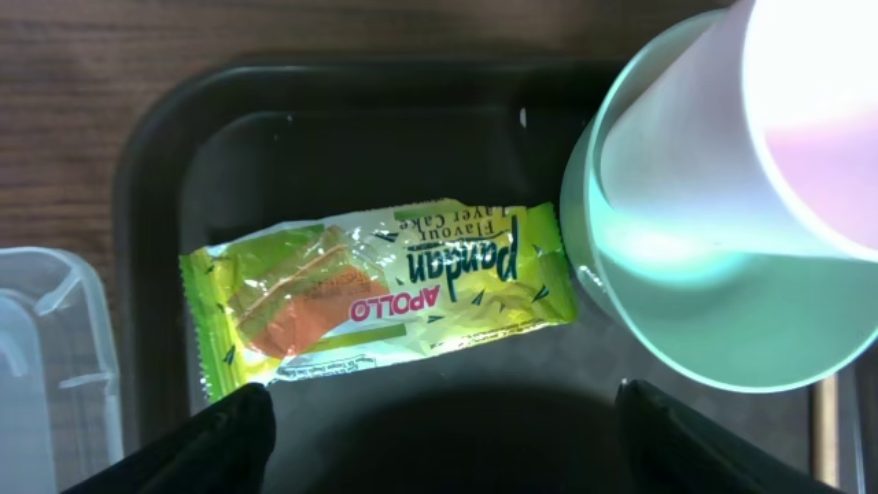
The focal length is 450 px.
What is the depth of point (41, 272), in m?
0.146
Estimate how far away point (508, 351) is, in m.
0.171
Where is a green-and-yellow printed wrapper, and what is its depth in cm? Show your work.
Location: (351, 292)
Endpoints: (362, 212), (393, 362)
Span in pixels = √((393 − 362)² + (362 − 212)²) = 153 px
Actual span ≈ 5.3 cm
Depth = focal length × actual span / span in pixels = 450 × 5.3 / 153 = 15.6 cm
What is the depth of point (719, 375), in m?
0.136
